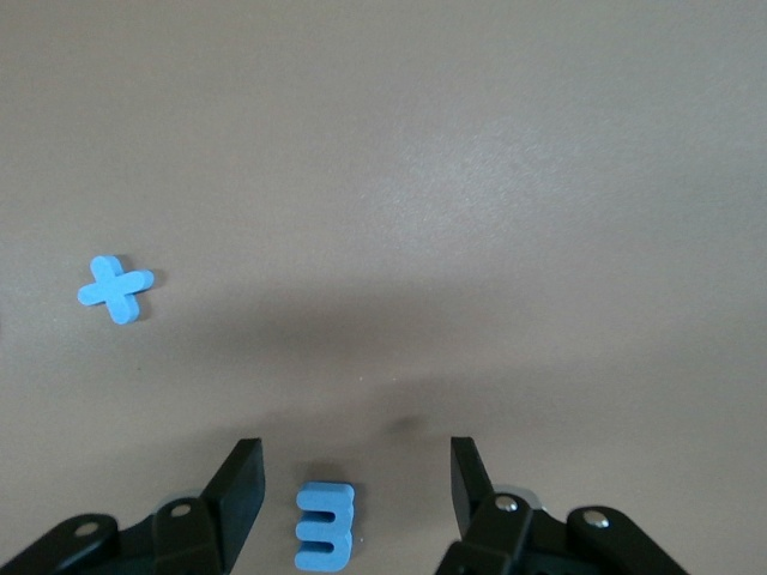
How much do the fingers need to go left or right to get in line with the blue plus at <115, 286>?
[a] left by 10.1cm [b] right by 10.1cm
[a] left by 10.1cm
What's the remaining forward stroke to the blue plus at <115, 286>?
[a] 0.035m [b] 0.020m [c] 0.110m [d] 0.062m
[a] 0.035m
